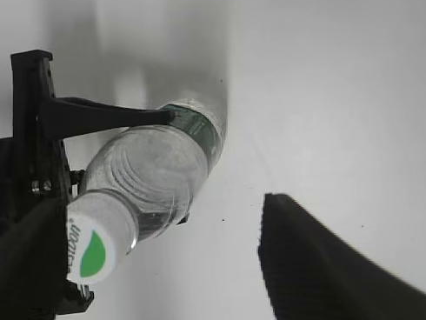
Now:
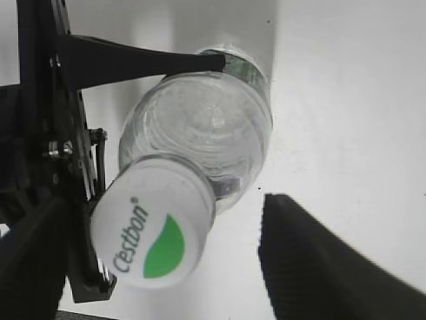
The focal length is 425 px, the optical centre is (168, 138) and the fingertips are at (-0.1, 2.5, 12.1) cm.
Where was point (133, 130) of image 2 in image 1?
[90, 172]
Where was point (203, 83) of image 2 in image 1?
[150, 134]
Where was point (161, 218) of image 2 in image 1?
[89, 233]
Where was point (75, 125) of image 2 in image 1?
[56, 168]
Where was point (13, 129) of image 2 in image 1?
[6, 171]
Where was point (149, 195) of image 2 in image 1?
[82, 216]
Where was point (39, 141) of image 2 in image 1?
[25, 181]
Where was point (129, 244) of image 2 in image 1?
[69, 252]
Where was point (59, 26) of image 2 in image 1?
[44, 92]
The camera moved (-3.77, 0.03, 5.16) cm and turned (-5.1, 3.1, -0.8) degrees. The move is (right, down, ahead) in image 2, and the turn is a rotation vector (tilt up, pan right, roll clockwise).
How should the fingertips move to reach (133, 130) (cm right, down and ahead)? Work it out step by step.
Match in image 1: (90, 172)
Lens distortion: small
With the camera's turn undone = (90, 172) rotated by (5.1, -3.1, 0.8) degrees = (66, 133)
Disparity in x = 66 − 133 = -67 px
Pixels from centre = 66 − 168 = -102 px
Depth = (focal length × move right − pixels from centre × move ahead) ÷ disparity = (425 × (-3.77) − (-102) × 5.16) ÷ (-67) = (-1602.25 − (-526.32)) ÷ (-67) = -1075.93 ÷ (-67) = 16.1 cm
Right of the camera = (x − centre x) × depth ÷ focal length = (133 − 168) × 16.1 ÷ 425 = -1.3 cm
Down from the camera = (y − centre y) × depth ÷ focal length = (130 − 138) × 16.1 ÷ 425 = -0.3 cm
From the fingertips = (right, down, depth) − fingertips = (-1.3, -0.3, 16.1) − (-0.1, 2.5, 12.1) = (-1.2, -2.8, 4.0) cm
Would closing now pinch that exact spot? no
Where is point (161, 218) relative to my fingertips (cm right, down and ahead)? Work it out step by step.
Match in image 1: (89, 233)
Lens distortion: small
With the camera's turn undone = (89, 233) rotated by (5.1, -3.1, 0.8) degrees = (65, 194)
Disparity in x = 65 − 161 = -96 px
Pixels from centre = 65 − 168 = -103 px
Depth = (focal length × move right − pixels from centre × move ahead) ÷ disparity = (425 × (-3.77) − (-103) × 5.16) ÷ (-96) = (-1602.25 − (-531.48)) ÷ (-96) = -1070.77 ÷ (-96) = 11.2 cm
Right of the camera = (x − centre x) × depth ÷ focal length = (161 − 168) × 11.2 ÷ 425 = -0.2 cm
Down from the camera = (y − centre y) × depth ÷ focal length = (218 − 138) × 11.2 ÷ 425 = 2.1 cm
From the fingertips = (right, down, depth) − fingertips = (-0.2, 2.1, 11.2) − (-0.1, 2.5, 12.1) = (-0.1, -0.4, -0.9) cm
Would closing now pinch that exact spot? yes
